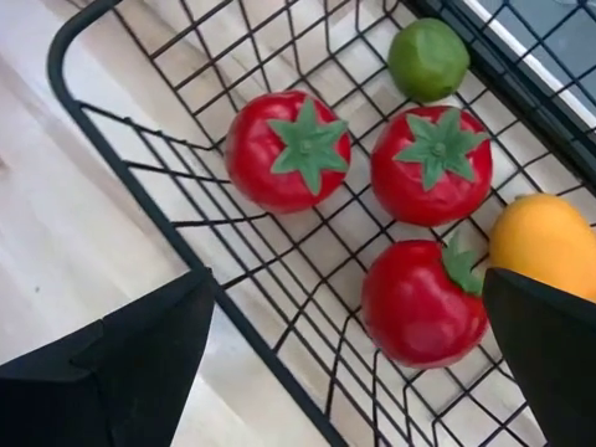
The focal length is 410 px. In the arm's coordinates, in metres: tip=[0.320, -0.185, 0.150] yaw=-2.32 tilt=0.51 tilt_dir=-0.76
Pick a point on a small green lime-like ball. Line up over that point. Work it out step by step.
Small green lime-like ball: pixel (430, 56)
Spot straight below the gripper: (334, 285)
Error right in the image ≈ 0.054 m
Error up in the image ≈ 0.132 m
Image right, in the arm's axes = (cos(yaw), sin(yaw)) = (cos(-2.32), sin(-2.32)) = (-0.681, -0.732)
Image up, in the arm's axes = (-sin(yaw), cos(yaw)) = (0.732, -0.681)
Move = error right × image right + error up × image up = 0.054 × (-0.681, -0.732) + 0.132 × (0.732, -0.681) = (0.060, -0.129) m
Goal = tip + move = (0.320, -0.185) + (0.060, -0.129) = (0.380, -0.314) m
Distance to move = √(0.060² + (-0.129)²) = 0.142 m
Lined up before moving (within 0.02 m)? 0.142 ≥ 0.02, so no
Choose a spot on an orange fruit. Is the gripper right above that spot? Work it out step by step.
Orange fruit: pixel (546, 246)
Spot straight below the gripper: (334, 285)
Error right in the image ≈ 0.111 m
Error up in the image ≈ 0.020 m
Image right, in the arm's axes = (cos(yaw), sin(yaw)) = (cos(-2.32), sin(-2.32)) = (-0.681, -0.732)
Image up, in the arm's axes = (-sin(yaw), cos(yaw)) = (0.732, -0.681)
Move = error right × image right + error up × image up = 0.111 × (-0.681, -0.732) + 0.020 × (0.732, -0.681) = (-0.061, -0.095) m
Goal = tip + move = (0.320, -0.185) + (-0.061, -0.095) = (0.259, -0.280) m
Distance to move = √((-0.061)² + (-0.095)²) = 0.113 m
Lined up (within 0.02 m)? 0.113 ≥ 0.02, so no
